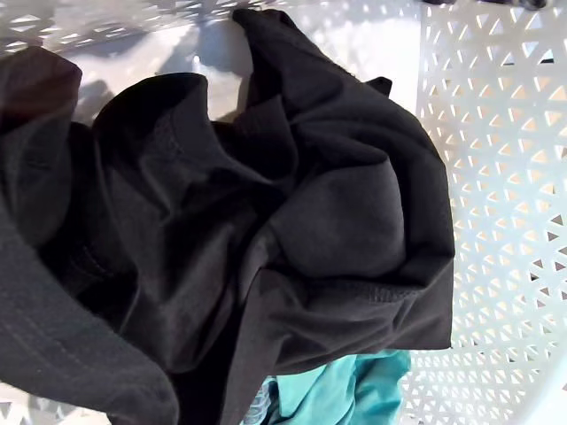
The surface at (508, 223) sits 177mm from the camera.
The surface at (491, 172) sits 161mm from the camera.
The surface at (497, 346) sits 186mm from the camera.
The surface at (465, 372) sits 203mm from the camera.
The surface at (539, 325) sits 171mm from the camera.
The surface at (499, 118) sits 152mm from the camera.
